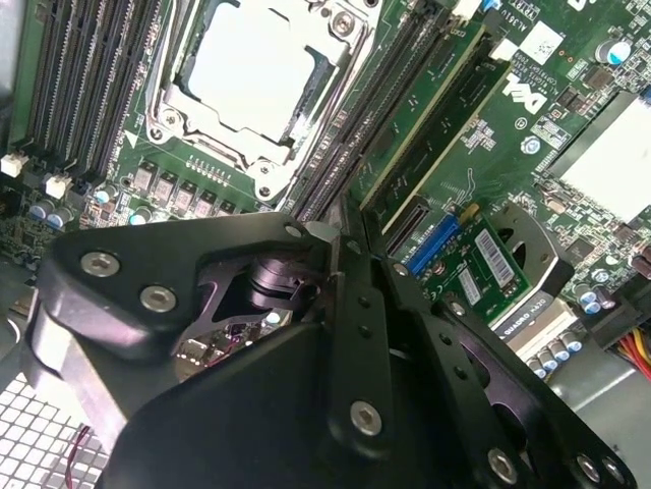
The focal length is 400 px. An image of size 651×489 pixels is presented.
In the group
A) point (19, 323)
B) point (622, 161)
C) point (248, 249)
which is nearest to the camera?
point (248, 249)

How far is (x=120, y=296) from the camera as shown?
0.069 meters

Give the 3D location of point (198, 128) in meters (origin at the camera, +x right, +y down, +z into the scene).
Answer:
(-0.056, -0.050, 0.179)

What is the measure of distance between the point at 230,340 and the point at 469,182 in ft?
0.529

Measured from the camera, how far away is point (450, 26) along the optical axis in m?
0.153

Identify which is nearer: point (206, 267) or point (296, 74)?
point (206, 267)

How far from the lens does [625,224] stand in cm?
19.8

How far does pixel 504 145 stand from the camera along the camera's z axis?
0.181 m

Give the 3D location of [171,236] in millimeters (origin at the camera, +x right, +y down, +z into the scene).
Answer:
(-34, -1, 90)

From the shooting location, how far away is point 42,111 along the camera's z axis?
0.179 m

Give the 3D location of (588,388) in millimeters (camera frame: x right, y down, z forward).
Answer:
(151, 84, 227)

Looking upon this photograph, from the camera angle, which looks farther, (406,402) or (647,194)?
(647,194)

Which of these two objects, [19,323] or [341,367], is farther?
[19,323]

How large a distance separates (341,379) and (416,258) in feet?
0.479

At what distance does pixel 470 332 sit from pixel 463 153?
0.322 ft

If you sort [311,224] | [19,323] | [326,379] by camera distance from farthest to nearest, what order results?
[19,323] > [311,224] > [326,379]

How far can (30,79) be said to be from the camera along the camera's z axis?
17.4 cm

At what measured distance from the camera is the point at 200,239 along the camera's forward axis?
3.69 inches

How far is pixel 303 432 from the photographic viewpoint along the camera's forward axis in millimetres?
65

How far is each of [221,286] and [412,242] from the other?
0.130 meters

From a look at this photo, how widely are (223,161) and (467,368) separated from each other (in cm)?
14.2

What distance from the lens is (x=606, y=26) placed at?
0.155 m

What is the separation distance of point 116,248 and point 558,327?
22.1 cm
